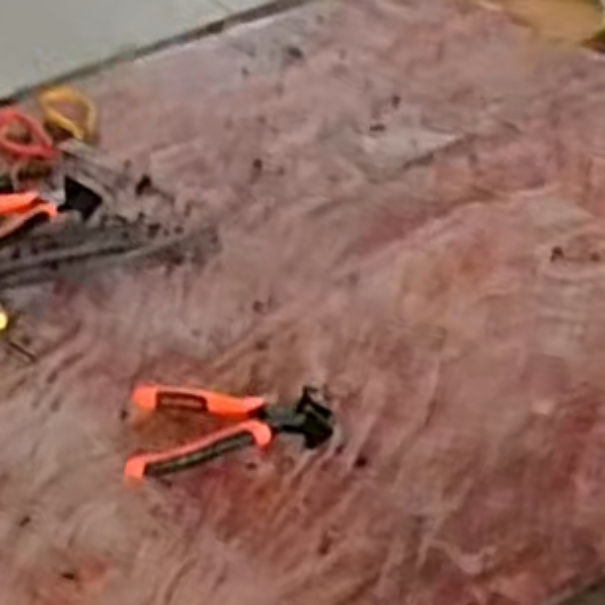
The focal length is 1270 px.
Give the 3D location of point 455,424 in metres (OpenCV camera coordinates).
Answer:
(0.125, 0.100, 1.050)

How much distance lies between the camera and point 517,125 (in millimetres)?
1452

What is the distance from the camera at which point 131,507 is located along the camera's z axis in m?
0.97

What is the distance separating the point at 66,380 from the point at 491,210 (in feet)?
1.55

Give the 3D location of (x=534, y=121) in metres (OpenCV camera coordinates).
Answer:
(0.252, -0.195, 1.461)

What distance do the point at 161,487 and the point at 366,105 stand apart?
639mm

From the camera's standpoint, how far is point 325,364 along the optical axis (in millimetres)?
1117

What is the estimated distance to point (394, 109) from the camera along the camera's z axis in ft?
4.87

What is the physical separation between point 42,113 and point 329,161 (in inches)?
13.41

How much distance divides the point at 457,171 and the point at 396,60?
259mm

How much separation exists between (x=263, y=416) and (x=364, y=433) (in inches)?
3.38

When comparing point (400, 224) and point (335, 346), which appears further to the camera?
point (400, 224)

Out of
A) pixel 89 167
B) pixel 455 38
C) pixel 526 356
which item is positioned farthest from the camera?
pixel 455 38

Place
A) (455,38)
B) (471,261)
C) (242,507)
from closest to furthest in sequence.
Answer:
(242,507), (471,261), (455,38)

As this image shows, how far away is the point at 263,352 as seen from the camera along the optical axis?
1138 mm

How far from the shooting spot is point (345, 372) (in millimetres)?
1107

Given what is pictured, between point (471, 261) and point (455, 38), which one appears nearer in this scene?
point (471, 261)

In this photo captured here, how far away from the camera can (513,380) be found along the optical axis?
1106 mm

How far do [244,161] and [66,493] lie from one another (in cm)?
52.0

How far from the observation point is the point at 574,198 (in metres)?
1.33

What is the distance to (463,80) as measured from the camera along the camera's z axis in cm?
154.4

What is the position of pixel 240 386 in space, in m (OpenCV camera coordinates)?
(-0.054, 0.073, 1.107)

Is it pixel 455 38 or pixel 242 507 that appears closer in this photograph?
pixel 242 507
